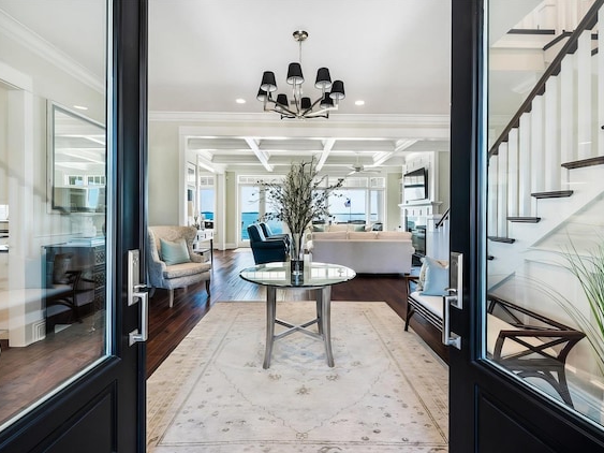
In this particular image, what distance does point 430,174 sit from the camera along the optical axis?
7.96m

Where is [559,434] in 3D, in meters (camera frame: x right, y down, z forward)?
(0.61, 0.50, 0.78)

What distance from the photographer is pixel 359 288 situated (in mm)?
5403

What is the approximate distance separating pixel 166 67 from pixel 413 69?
9.31ft

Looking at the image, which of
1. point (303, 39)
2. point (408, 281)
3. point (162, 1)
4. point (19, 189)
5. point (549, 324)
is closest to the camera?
point (549, 324)

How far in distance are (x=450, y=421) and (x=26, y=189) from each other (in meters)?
2.70

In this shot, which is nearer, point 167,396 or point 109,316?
point 109,316

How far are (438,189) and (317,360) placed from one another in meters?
6.33

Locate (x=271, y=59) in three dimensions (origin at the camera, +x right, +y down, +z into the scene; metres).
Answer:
(-0.33, -1.81, 3.49)

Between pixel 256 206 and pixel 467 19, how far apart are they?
10.3m

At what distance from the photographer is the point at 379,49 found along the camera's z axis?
10.8 ft

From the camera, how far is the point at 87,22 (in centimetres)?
143

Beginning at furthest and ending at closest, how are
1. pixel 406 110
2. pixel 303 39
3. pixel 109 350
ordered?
1. pixel 406 110
2. pixel 303 39
3. pixel 109 350

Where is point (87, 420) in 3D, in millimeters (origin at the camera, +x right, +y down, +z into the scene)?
(-656, 591, 969)

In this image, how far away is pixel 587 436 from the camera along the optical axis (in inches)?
28.7

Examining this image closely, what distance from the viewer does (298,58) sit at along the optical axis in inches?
136

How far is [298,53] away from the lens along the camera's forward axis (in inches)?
131

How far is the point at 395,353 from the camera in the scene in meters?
2.84

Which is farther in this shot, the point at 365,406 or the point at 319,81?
the point at 319,81

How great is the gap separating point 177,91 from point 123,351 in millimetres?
4120

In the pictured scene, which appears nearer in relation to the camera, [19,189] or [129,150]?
[129,150]

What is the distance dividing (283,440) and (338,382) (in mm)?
702

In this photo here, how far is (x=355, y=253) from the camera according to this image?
6.32 metres
